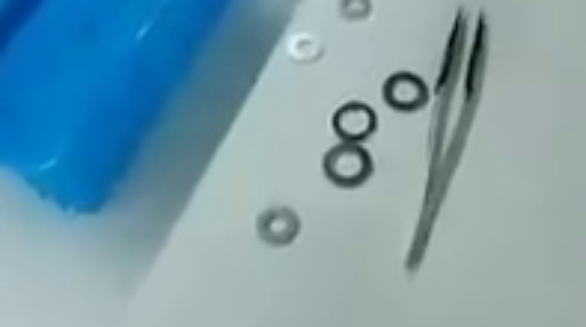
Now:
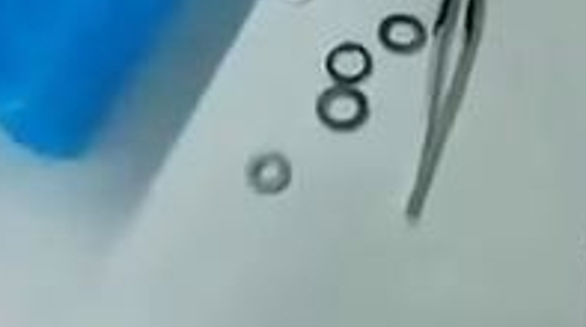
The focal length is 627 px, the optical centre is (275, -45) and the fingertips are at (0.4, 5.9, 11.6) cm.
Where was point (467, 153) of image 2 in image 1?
[466, 204]
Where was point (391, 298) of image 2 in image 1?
out of view
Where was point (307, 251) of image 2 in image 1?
[315, 296]
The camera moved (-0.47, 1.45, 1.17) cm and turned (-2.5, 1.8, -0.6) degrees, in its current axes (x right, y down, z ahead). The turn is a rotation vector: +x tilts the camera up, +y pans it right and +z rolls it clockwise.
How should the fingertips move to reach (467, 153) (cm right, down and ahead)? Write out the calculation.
Same point in image 1: (466, 204)
Lens distortion: too large to triangulate
Depth by eye ≈ 20.8 cm
Right of the camera ≈ 6.8 cm
Down from the camera ≈ 7.1 cm
From the fingertips = (right, down, depth) - fingertips = (6.8, 7.1, 20.8) - (0.4, 5.9, 11.6) = (6.4, 1.2, 9.2) cm
Between the fingers? no
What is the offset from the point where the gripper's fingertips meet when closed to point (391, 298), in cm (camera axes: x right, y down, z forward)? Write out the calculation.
Same point in image 1: out of view, so can't triangulate
Depth by eye ≈ 17.5 cm
Right of the camera ≈ 3.7 cm
Down from the camera ≈ 10.9 cm
From the fingertips = (right, down, depth) - fingertips = (3.7, 10.9, 17.5) - (0.4, 5.9, 11.6) = (3.3, 5.0, 5.9) cm
Between the fingers? no
